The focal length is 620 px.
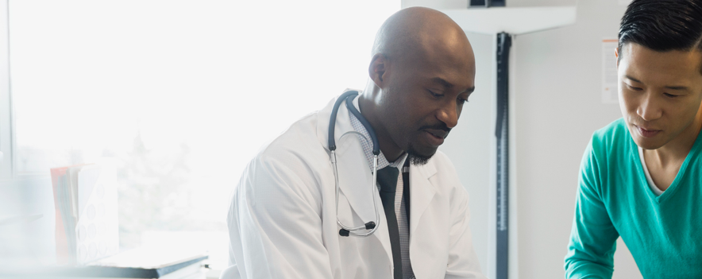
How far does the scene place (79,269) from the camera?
191cm

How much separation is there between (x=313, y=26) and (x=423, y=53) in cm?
132

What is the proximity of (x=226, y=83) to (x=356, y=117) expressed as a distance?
133 cm

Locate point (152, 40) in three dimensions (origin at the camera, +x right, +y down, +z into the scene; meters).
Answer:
(-0.84, -0.42, 2.58)

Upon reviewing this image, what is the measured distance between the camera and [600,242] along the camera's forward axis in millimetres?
1551

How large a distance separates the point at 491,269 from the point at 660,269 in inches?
44.0

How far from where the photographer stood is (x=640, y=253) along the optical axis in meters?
1.43

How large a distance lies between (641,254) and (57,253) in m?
1.73

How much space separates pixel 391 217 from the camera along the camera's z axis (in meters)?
1.34

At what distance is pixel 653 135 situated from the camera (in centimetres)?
125

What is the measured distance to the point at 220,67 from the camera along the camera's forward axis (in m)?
2.58

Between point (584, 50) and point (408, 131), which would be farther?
point (584, 50)

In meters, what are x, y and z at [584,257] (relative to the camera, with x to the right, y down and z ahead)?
(0.56, 0.29, 1.57)

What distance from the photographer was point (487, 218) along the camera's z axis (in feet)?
8.43

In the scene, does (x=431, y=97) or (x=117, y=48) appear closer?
(x=431, y=97)

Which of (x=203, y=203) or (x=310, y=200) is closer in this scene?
(x=310, y=200)

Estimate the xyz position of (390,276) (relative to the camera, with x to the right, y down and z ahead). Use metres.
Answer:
(0.08, 0.28, 1.29)

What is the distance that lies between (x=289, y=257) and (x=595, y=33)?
1.88 meters

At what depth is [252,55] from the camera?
258 cm

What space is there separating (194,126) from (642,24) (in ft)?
5.97

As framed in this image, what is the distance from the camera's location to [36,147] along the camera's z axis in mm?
2608
